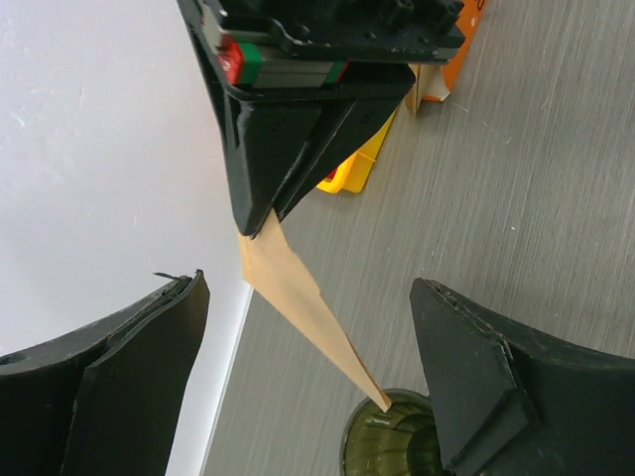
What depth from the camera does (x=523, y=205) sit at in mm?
384

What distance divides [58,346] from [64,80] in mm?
548

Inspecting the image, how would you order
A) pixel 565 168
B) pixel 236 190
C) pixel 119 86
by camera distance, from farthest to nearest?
pixel 119 86 > pixel 565 168 > pixel 236 190

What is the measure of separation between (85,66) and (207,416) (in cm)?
59.3

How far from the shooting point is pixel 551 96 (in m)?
0.386

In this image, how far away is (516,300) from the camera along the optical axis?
0.370 meters

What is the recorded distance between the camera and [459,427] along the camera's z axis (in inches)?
4.07

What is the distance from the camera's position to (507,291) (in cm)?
37.8

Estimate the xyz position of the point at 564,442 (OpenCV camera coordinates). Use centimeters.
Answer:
(4.2, 3.4, 6.5)

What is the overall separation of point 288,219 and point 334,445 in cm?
34.9

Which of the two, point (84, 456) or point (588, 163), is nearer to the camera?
point (84, 456)

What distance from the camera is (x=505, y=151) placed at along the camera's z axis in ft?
1.343

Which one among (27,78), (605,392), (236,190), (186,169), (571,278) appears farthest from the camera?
(186,169)

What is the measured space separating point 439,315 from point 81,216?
556 mm

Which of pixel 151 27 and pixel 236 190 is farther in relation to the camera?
pixel 151 27

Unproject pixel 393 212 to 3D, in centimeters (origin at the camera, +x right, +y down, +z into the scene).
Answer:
(9.6, -3.5, 50.0)

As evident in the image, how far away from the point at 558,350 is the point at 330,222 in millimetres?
509

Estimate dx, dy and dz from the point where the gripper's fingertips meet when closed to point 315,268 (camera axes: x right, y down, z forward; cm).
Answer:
(-0.2, 2.4, 43.7)

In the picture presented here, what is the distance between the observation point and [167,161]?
1.945 feet

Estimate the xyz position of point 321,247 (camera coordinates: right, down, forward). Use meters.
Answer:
(0.005, 0.011, 0.584)

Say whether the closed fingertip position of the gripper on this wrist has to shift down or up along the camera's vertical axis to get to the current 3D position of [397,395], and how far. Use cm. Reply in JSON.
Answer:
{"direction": "down", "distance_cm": 8.2}

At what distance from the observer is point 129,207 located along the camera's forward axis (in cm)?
57.1

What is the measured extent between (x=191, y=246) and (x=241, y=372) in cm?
23.0

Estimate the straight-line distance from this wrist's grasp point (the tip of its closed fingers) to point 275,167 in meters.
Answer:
0.049

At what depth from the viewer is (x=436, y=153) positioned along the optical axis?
472 millimetres

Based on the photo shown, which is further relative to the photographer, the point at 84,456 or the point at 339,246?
the point at 339,246

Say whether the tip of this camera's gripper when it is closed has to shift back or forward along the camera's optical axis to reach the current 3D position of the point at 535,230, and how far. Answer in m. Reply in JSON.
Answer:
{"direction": "forward", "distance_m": 0.221}
